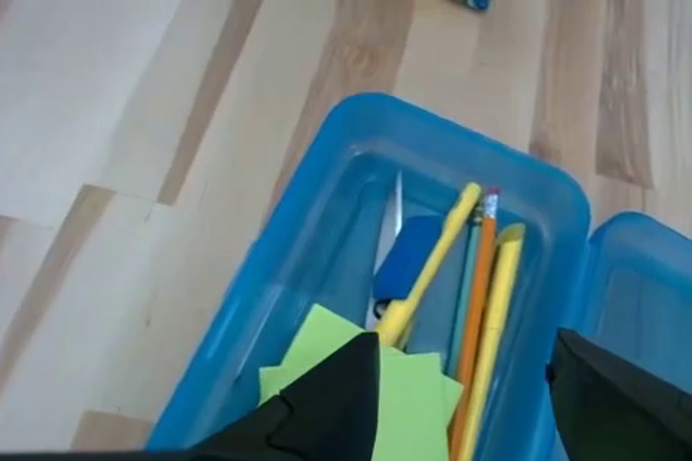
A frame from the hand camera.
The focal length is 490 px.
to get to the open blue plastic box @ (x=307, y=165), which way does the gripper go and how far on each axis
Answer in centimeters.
The open blue plastic box @ (x=307, y=165) is 6.2 centimetres left, 2.2 centimetres up and 13.5 centimetres forward.
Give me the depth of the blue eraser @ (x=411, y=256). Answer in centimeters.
About 24.2 centimetres.
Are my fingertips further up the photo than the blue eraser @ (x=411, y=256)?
No.
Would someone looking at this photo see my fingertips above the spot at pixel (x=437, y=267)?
No.
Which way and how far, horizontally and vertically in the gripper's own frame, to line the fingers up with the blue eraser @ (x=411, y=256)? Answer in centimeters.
The in-plane displacement from the gripper axis to the blue eraser @ (x=411, y=256) amounts to 1.4 centimetres left and 2.2 centimetres down.
